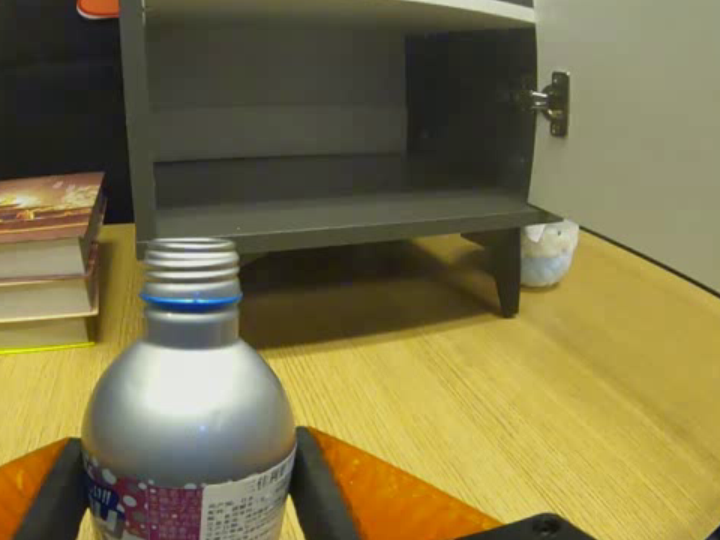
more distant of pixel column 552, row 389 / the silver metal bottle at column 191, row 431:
Pixel column 552, row 389
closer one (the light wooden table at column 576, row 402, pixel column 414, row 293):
The light wooden table at column 576, row 402
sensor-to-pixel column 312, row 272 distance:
0.597 m
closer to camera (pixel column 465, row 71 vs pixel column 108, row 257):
Pixel column 465, row 71
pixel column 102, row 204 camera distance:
0.531 m
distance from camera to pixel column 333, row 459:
0.136 m
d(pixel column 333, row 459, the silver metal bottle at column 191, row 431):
0.050 m
